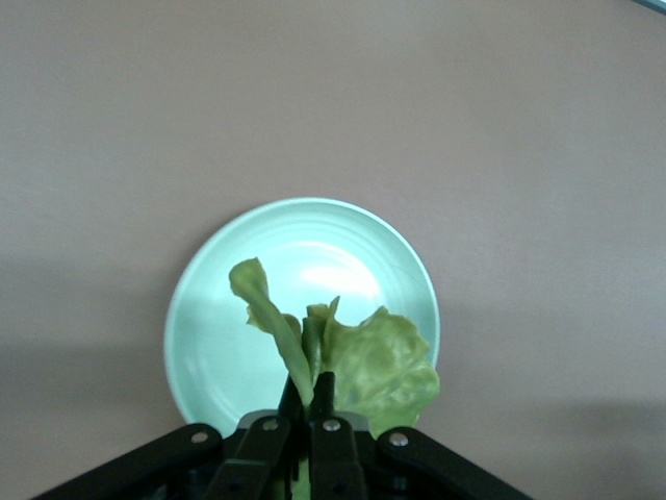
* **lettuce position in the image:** (x=364, y=359)
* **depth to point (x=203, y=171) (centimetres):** 28.3
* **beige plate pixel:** not in view
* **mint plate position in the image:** (x=230, y=311)
